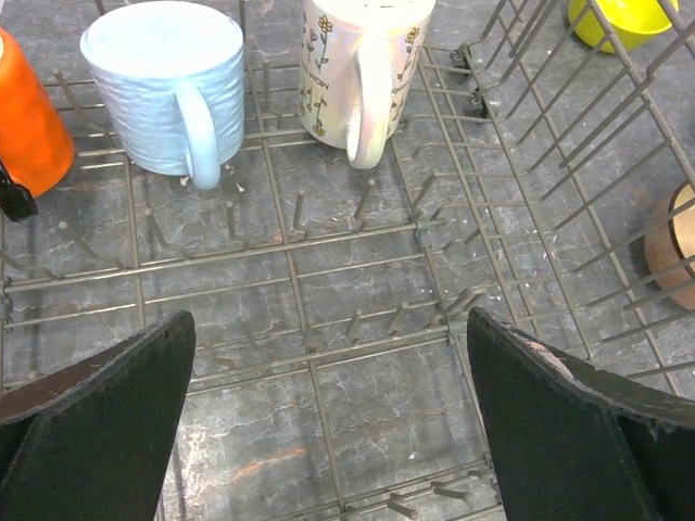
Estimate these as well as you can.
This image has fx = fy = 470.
To help someone find the light-blue mug located at (163, 53), should I tell them to look right of the white patterned mug located at (361, 33) in the image? Format: JSON Answer: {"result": "no"}
If I tell a helper to swap the white patterned mug located at (361, 33) with the light-blue mug located at (163, 53), in which direction would they carry the white patterned mug located at (361, 33) across the image, left or right? Format: JSON Answer: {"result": "left"}
